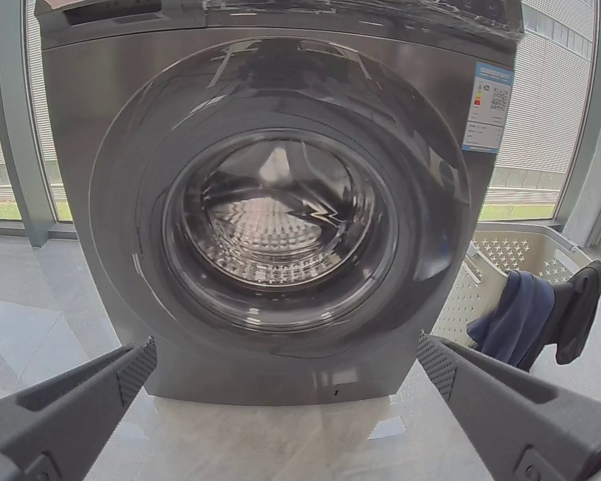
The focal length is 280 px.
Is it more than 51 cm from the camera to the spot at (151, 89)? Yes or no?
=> no
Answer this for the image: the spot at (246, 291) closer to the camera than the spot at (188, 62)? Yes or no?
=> no
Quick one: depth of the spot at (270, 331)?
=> Estimated at 42.7 cm.
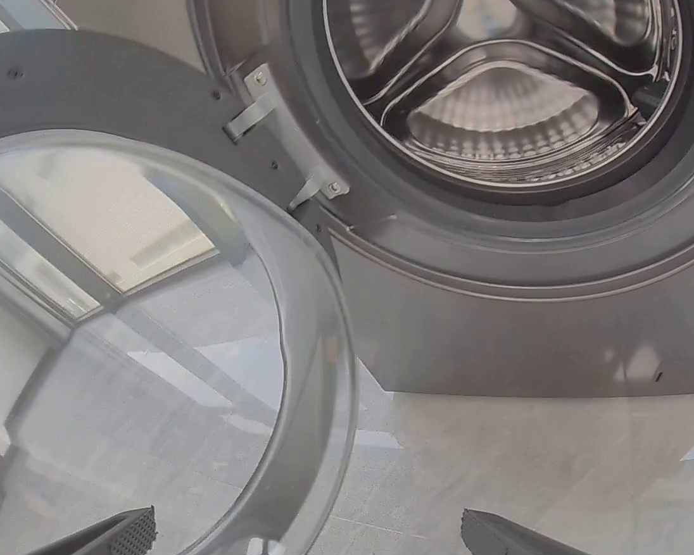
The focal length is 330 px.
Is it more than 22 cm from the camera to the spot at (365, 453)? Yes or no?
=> yes
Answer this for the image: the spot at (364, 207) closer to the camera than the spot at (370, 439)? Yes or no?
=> yes
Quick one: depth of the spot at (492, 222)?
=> Estimated at 28.8 cm.
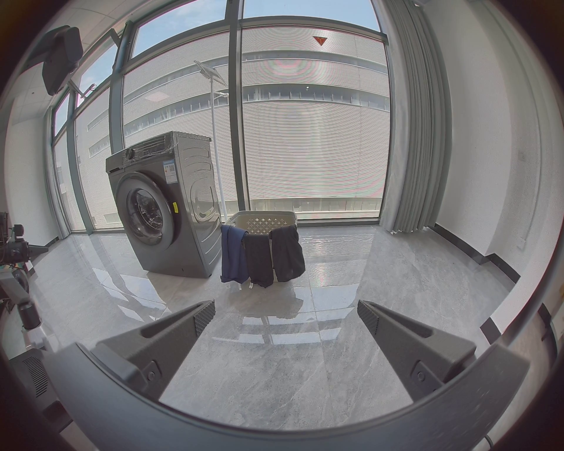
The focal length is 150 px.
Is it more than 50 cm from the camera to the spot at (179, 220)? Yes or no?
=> yes
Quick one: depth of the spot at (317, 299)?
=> Estimated at 72.8 cm.
